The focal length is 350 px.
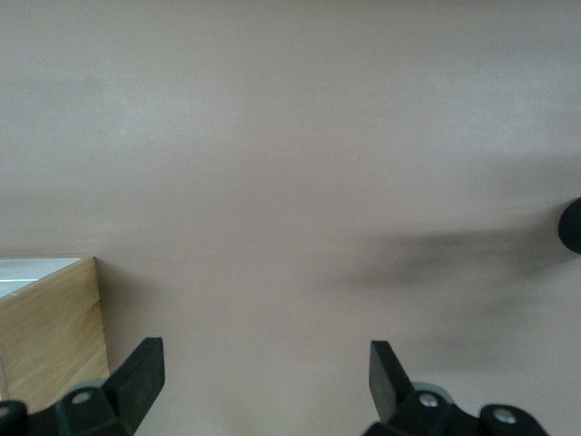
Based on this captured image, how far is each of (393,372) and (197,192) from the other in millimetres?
472

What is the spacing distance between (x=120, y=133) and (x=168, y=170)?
8.8cm

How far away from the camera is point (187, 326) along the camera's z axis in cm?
58.7

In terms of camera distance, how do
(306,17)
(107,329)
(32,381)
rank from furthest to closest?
(107,329) → (306,17) → (32,381)

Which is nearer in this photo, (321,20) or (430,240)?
(321,20)

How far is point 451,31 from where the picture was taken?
0.50m

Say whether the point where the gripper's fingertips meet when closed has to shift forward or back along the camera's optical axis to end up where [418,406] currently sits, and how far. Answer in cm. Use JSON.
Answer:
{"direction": "back", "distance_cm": 6.2}

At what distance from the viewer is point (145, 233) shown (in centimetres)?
55.6

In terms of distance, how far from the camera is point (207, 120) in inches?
20.63

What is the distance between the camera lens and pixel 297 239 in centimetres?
56.0

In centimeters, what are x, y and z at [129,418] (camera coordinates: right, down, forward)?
(-5.7, 7.0, 12.2)

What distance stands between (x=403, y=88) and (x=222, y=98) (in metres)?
0.27

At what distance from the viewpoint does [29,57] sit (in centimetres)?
50.6

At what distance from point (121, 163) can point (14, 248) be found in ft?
0.74

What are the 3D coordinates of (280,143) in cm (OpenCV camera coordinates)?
(-1.8, -11.4, 53.2)

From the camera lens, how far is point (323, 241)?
0.56 m

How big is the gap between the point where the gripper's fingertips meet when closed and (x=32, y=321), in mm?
410

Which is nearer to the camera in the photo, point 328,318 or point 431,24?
point 431,24

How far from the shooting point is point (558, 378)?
612 mm

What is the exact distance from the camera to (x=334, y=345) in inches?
23.47

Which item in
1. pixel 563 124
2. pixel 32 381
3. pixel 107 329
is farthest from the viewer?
pixel 107 329

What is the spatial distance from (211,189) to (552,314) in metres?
0.60

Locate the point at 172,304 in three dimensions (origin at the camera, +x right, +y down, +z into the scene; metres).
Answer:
(-0.200, 0.141, 0.580)

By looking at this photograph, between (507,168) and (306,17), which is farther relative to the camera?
(507,168)

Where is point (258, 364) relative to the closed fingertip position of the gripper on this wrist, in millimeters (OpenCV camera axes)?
(-49, 190, 439)

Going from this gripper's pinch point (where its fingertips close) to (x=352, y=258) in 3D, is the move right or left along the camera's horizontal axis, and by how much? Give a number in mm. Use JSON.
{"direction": "right", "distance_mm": 107}

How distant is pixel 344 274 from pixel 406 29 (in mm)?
379
